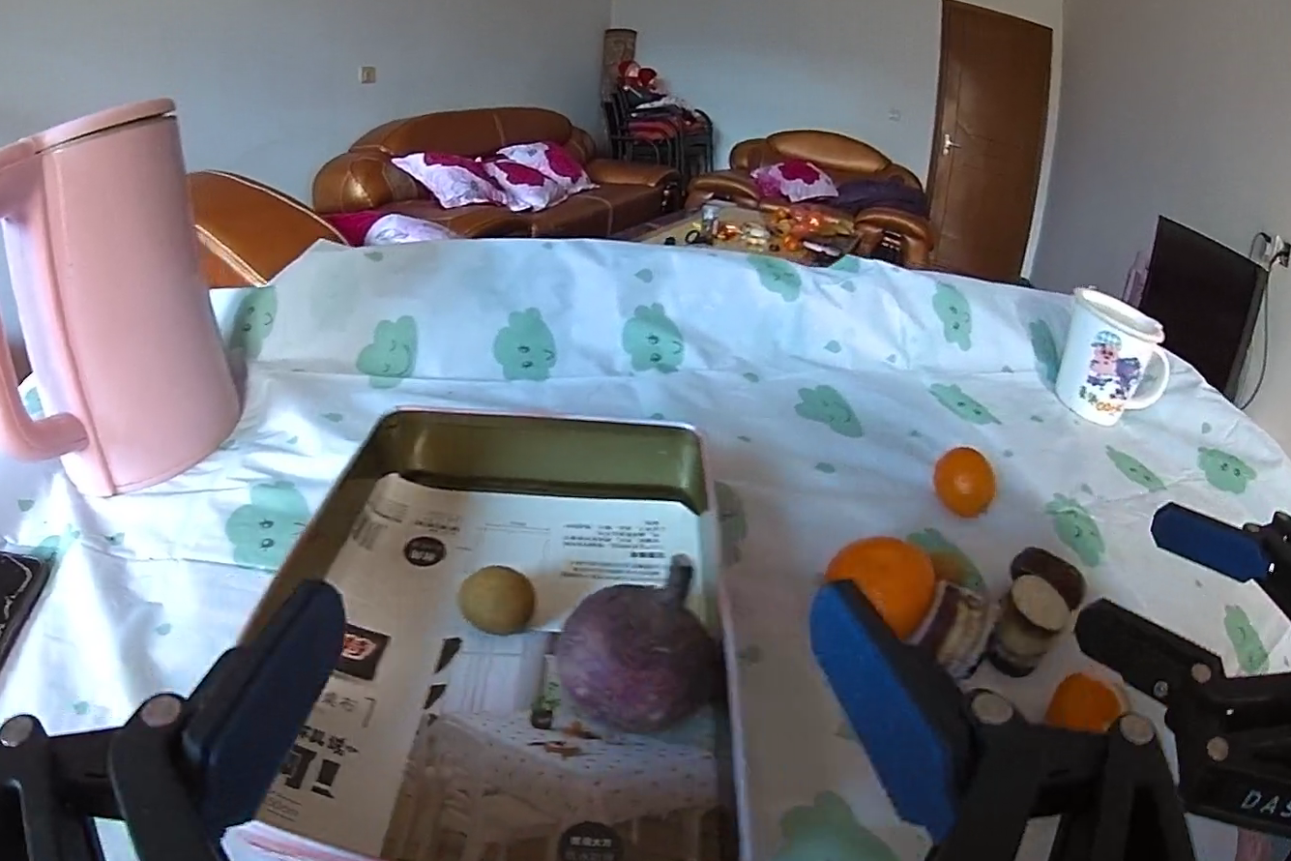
> If you walked around to the far side and faced the camera, would the pink kettle be on your right or left relative to the small yellow-green fruit at (497, 600)?
right
> If the small yellow-green fruit at (497, 600) got shoved toward the pink kettle, would it move to the right from the camera's view?
no
> If a function returns true when its first argument is nearer the camera, does `check(the purple passion fruit at (640, 663), the pink kettle)` return true?
yes
